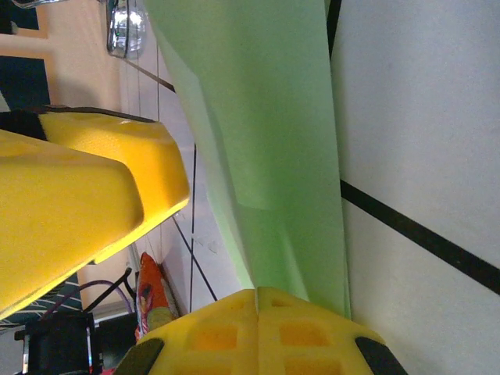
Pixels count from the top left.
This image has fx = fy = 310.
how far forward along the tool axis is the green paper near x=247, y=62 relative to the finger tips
2.6 centimetres more.
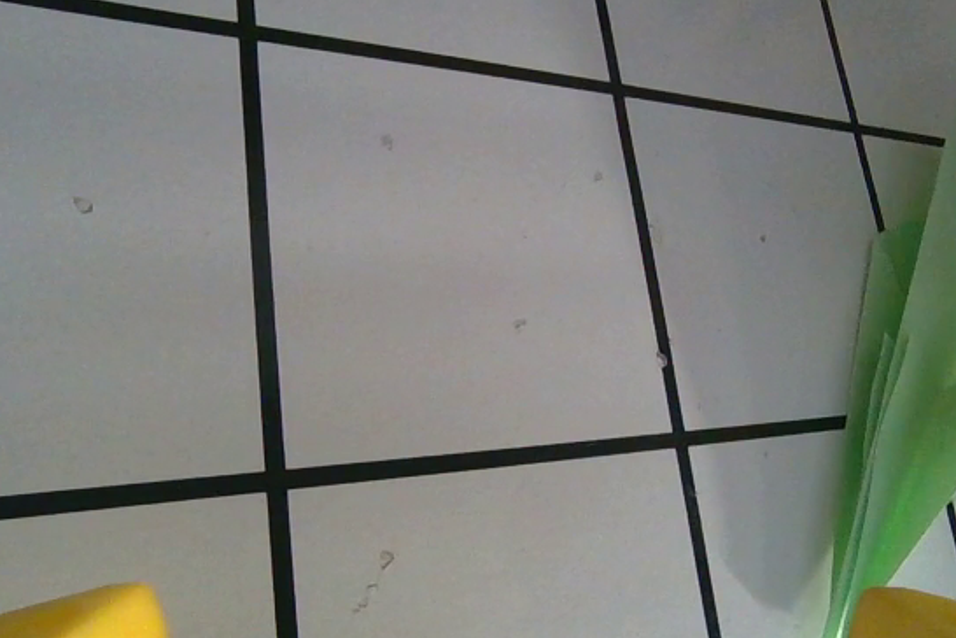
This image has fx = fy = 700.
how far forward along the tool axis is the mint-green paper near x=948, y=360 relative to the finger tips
13.2 centimetres more.
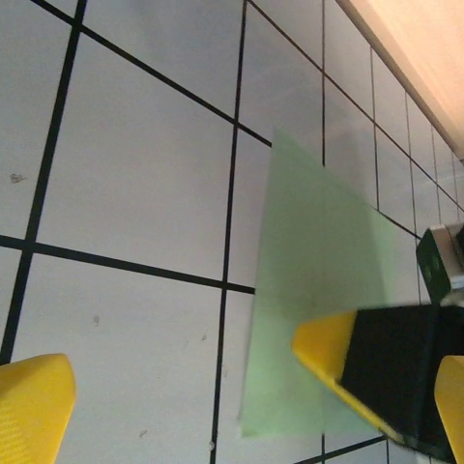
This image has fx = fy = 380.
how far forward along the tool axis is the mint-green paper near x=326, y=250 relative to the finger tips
18.8 centimetres more.
